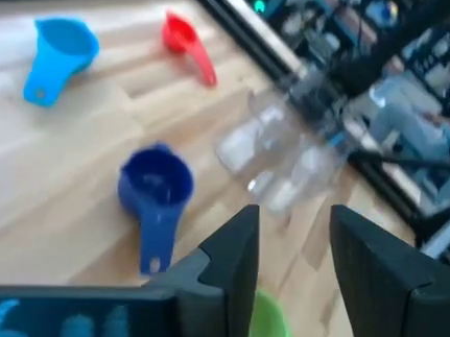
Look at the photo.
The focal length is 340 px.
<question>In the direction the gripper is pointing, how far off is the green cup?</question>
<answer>~16.8 centimetres</answer>
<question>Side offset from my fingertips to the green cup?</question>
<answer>Left 0.9 centimetres</answer>
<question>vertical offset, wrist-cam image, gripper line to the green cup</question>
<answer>Down 21.9 centimetres</answer>
